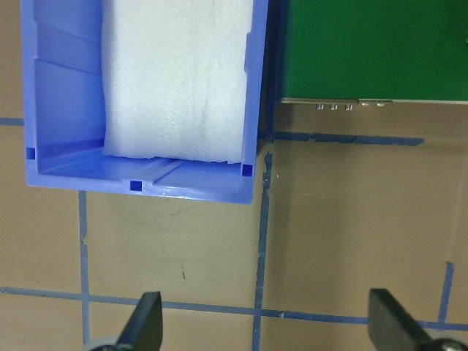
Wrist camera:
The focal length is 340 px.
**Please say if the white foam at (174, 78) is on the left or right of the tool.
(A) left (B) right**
(A)

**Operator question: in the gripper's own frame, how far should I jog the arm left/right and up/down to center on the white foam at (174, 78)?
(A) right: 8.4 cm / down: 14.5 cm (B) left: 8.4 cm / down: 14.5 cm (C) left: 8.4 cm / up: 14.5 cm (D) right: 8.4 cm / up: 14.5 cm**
(C)

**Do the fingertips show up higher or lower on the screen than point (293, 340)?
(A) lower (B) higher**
(B)

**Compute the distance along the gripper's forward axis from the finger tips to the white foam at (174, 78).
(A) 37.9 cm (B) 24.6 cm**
(B)

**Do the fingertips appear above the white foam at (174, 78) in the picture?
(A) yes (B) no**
(B)

